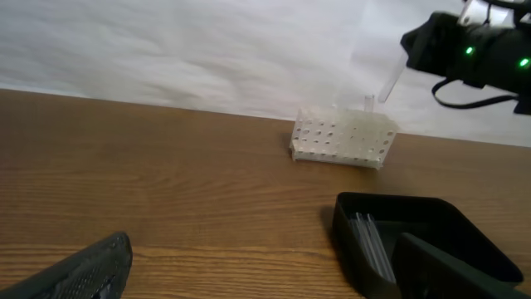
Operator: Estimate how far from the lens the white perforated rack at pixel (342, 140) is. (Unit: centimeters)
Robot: 49.4
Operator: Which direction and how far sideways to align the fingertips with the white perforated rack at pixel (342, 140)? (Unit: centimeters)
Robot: 12.7 right
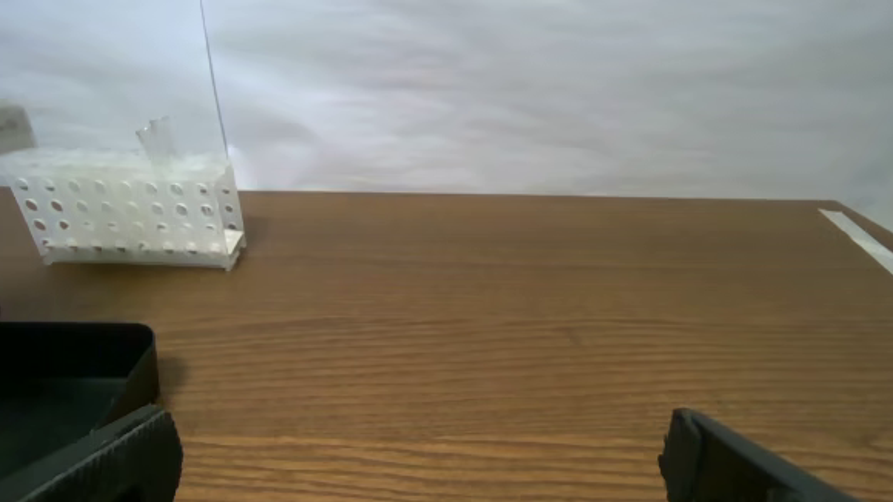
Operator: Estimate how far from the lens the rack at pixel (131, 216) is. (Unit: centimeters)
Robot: 44.5
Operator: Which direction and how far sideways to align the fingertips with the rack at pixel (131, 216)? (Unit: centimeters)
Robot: 26.2 left
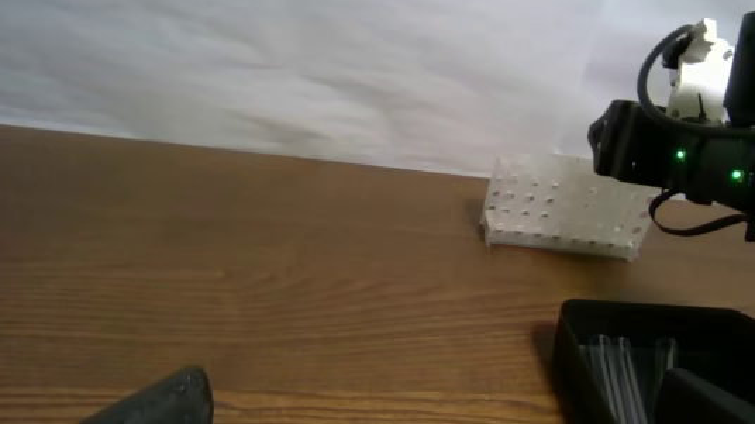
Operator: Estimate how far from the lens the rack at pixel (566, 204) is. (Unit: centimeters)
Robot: 49.0
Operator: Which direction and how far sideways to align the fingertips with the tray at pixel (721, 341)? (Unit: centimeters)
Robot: 23.8 right
